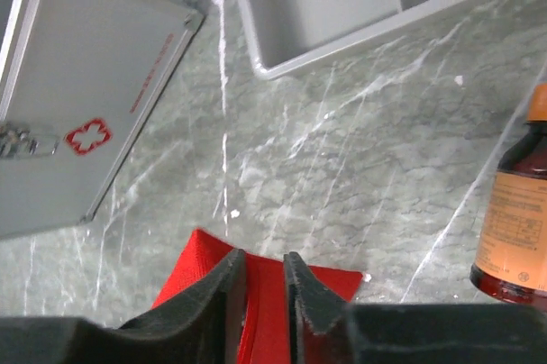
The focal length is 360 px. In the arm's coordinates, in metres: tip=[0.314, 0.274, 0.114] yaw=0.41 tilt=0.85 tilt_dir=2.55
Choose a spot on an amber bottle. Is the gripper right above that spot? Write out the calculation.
Amber bottle: pixel (516, 266)
Going straight down, the gripper lands at: (354, 213)
Gap right in the image ≈ 0.090 m
Gap up in the image ≈ -0.008 m
Image right, in the arm's axes = (cos(yaw), sin(yaw)) = (cos(0.41), sin(0.41)) = (0.917, 0.399)
Image up, in the arm's axes = (-sin(yaw), cos(yaw)) = (-0.399, 0.917)
Move = gap right · image right + gap up · image up = 0.090 · (0.917, 0.399) + (-0.008) · (-0.399, 0.917) = (0.086, 0.029) m
Target = tip + move = (0.314, 0.274) + (0.086, 0.029) = (0.400, 0.303) m
Distance to move = √(0.086² + 0.029²) = 0.091 m
Lined up (within 0.02 m)? 0.091 ≥ 0.02, so no
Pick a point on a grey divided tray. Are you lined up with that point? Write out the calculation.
Grey divided tray: pixel (294, 35)
Going straight down, the gripper lands at: (354, 213)
Gap right in the image ≈ -0.044 m
Gap up in the image ≈ 0.114 m
Image right, in the arm's axes = (cos(yaw), sin(yaw)) = (cos(0.41), sin(0.41)) = (0.917, 0.399)
Image up, in the arm's axes = (-sin(yaw), cos(yaw)) = (-0.399, 0.917)
Move = gap right · image right + gap up · image up = -0.044 · (0.917, 0.399) + 0.114 · (-0.399, 0.917) = (-0.086, 0.087) m
Target = tip + move = (0.314, 0.274) + (-0.086, 0.087) = (0.228, 0.361) m
Distance to move = √((-0.086)² + 0.087²) = 0.122 m
Lined up (within 0.02 m)? 0.122 ≥ 0.02, so no
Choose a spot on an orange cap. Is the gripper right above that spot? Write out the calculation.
Orange cap: pixel (544, 108)
Going straight down, the gripper lands at: (354, 213)
Gap right in the image ≈ 0.093 m
Gap up in the image ≈ 0.062 m
Image right, in the arm's axes = (cos(yaw), sin(yaw)) = (cos(0.41), sin(0.41)) = (0.917, 0.399)
Image up, in the arm's axes = (-sin(yaw), cos(yaw)) = (-0.399, 0.917)
Move = gap right · image right + gap up · image up = 0.093 · (0.917, 0.399) + 0.062 · (-0.399, 0.917) = (0.061, 0.094) m
Target = tip + move = (0.314, 0.274) + (0.061, 0.094) = (0.375, 0.368) m
Distance to move = √(0.061² + 0.094²) = 0.112 m
Lined up (within 0.02 m)? 0.112 ≥ 0.02, so no
